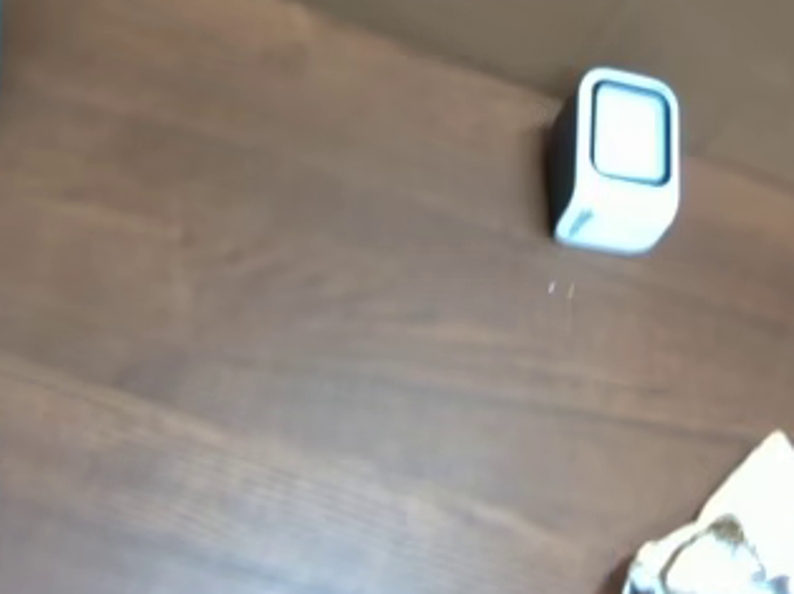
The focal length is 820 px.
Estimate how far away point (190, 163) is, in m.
0.61
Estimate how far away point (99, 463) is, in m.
0.47
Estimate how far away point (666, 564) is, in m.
0.53
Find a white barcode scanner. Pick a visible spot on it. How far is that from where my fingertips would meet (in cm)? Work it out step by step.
Where the fingertips would meet: pixel (403, 480), depth: about 9.5 cm
White barcode scanner: pixel (613, 140), depth: about 64.8 cm
Ahead = object depth - fingertip depth = 64.8 - 9.5 = 55.3 cm
Right of the fingertips: about 15.9 cm
Down from the fingertips: about -7.3 cm
Distance = sqrt(ahead^2 + right^2 + down^2) = sqrt(55.3^2 + 15.9^2 + (-7.3)^2) = 58.0 cm
